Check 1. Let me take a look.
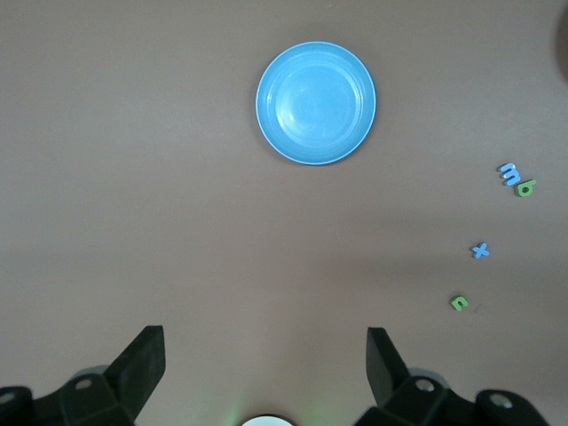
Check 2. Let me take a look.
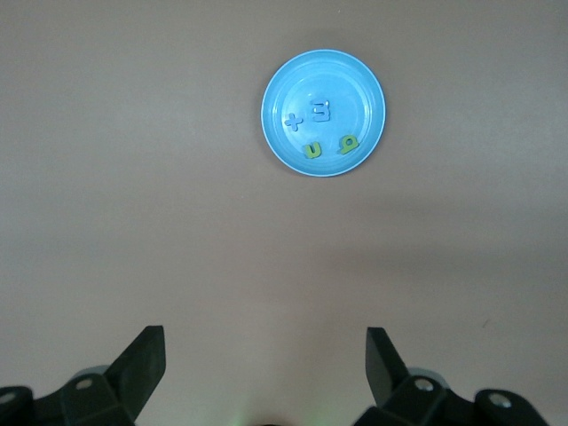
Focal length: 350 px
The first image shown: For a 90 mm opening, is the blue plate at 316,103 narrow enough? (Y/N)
N.
